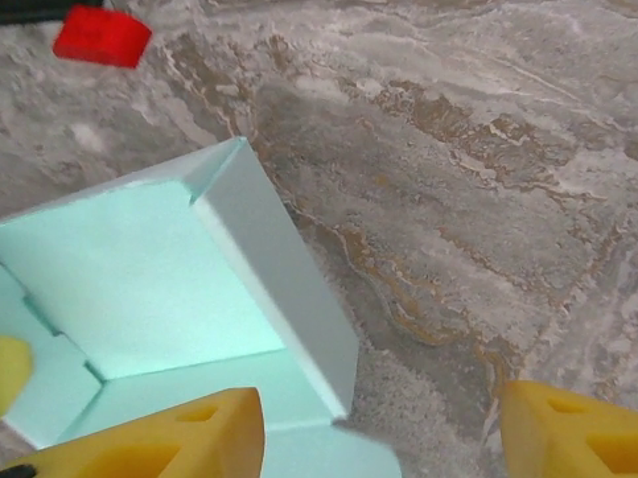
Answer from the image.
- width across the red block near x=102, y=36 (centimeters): 4
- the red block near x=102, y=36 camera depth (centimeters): 34
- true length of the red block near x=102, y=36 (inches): 2
